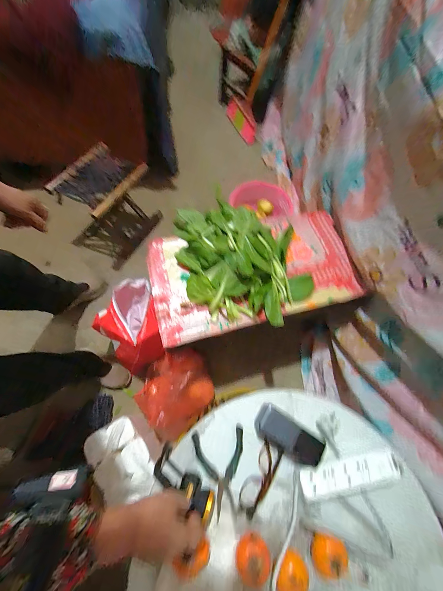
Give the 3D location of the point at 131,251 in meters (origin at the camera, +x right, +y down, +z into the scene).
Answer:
(-0.480, -0.232, 1.160)

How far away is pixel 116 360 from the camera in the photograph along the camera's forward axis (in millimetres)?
897

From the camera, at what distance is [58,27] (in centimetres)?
80.6

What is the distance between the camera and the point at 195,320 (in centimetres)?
67.8

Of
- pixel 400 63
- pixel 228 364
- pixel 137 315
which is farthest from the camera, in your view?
pixel 228 364

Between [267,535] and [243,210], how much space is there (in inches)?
30.46

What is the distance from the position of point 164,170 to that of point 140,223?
34.7 cm

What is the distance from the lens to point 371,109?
72.0 cm

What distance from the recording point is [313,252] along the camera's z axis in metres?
0.806

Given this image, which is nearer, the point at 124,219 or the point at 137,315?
the point at 137,315

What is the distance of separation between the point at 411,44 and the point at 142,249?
1.120m

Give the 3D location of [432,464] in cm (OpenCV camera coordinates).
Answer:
(48.8, 39.1, 51.8)

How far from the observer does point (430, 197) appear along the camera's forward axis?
556 mm

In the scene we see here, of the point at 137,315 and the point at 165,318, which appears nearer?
the point at 165,318

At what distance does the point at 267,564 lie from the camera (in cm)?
37.0

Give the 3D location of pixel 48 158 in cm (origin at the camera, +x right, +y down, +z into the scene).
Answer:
(-88.5, -69.7, 111.8)

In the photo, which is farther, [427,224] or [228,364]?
[228,364]

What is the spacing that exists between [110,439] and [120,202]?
3.343 ft

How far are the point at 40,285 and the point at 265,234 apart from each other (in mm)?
772

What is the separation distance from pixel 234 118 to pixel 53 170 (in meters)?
1.224

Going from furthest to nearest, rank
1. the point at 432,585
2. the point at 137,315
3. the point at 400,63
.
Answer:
the point at 137,315 → the point at 400,63 → the point at 432,585

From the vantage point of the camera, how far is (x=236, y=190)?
130.3cm

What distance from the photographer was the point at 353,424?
1.570 ft
